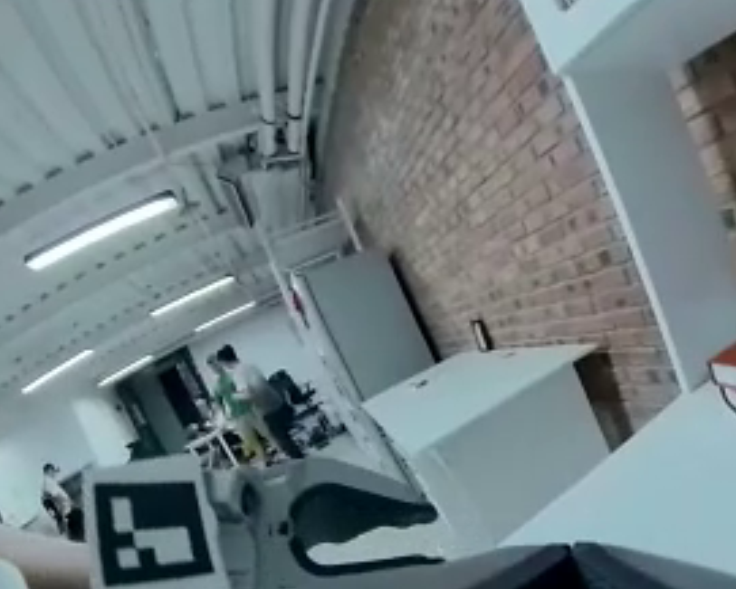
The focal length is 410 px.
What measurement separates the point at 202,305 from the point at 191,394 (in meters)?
1.591

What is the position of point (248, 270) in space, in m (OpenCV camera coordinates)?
(-1.482, -0.305, 5.544)

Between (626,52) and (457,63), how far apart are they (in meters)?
0.905

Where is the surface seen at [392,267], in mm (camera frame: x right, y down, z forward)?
(153, -178, 2808)

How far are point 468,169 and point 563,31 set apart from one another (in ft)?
3.239

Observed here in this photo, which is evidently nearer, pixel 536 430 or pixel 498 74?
pixel 536 430

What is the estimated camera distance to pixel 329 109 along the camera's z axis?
288.2cm

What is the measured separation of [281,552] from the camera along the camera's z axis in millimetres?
231

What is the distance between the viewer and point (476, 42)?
3.680ft

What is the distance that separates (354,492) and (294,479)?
0.038m

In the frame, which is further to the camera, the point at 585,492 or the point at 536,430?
the point at 536,430

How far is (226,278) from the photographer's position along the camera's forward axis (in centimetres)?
553.2

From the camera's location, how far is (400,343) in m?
2.530

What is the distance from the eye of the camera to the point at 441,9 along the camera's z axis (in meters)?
1.239

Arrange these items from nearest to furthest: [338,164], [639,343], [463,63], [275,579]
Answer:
[275,579] → [639,343] → [463,63] → [338,164]

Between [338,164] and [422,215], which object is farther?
[338,164]

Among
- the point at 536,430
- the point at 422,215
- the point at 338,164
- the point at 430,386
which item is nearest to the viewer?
the point at 536,430

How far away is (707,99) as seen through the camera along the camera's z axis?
516 millimetres

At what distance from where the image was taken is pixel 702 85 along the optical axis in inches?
20.36

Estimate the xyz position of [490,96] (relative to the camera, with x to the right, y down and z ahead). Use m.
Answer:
(0.314, -0.595, 1.151)

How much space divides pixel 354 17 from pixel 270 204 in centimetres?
260.4

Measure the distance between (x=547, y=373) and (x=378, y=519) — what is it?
2.935 feet

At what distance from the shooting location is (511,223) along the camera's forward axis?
4.206 ft
